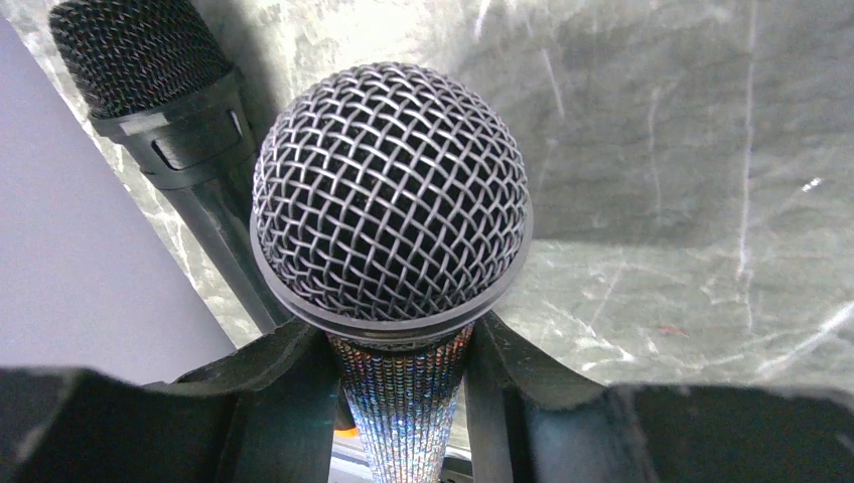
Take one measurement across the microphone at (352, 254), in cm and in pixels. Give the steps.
Actual size ≈ 4.7 cm
Opposite edges: (252, 215), (489, 309)
Size in pixels = sqrt((489 - 252)^2 + (309 - 215)^2) = 255 px
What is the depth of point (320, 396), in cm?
9.6
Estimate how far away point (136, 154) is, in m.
0.14
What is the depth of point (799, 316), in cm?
14.3
